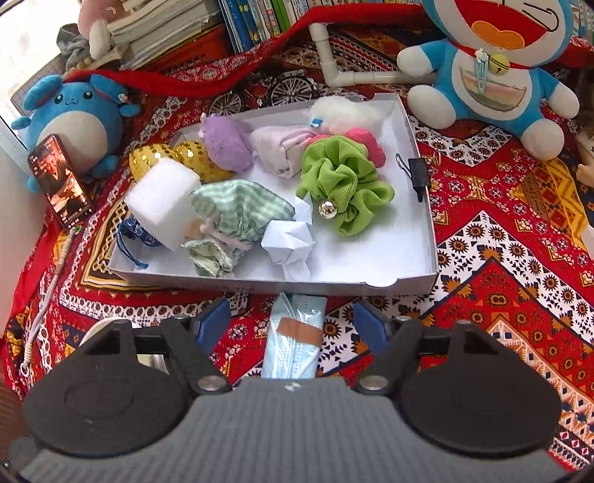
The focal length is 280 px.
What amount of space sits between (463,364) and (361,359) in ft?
0.414

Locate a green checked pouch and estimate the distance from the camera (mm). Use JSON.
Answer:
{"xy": [237, 208], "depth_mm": 207}

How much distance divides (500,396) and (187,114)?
0.522 m

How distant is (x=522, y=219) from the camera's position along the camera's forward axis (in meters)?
0.186

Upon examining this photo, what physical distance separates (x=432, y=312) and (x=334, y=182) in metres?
0.120

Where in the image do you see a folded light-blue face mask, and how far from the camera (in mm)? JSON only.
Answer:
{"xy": [293, 345], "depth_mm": 181}

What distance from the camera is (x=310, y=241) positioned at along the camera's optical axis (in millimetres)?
208

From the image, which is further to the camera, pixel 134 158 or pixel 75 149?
pixel 75 149

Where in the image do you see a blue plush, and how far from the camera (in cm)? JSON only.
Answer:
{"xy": [74, 123], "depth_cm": 32.8}

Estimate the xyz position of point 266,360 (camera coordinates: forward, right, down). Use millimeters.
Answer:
(183, -20, 88)

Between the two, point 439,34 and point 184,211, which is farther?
point 439,34

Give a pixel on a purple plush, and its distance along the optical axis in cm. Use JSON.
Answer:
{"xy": [226, 144], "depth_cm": 27.1}

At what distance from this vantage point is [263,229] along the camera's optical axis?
0.223 metres

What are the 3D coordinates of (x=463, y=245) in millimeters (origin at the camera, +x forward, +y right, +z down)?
(193, 136, 7)

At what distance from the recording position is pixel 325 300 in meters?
0.198

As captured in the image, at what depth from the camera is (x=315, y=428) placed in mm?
45

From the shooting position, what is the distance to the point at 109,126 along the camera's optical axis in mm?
387

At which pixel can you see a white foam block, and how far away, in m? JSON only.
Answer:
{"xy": [162, 203], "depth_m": 0.215}

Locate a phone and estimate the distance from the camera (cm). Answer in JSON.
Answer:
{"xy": [59, 180], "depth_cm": 33.3}

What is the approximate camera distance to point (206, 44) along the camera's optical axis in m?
0.339

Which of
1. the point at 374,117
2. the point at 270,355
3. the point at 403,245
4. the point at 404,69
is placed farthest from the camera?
the point at 404,69

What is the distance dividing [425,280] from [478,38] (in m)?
0.236

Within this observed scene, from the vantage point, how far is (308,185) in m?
0.222
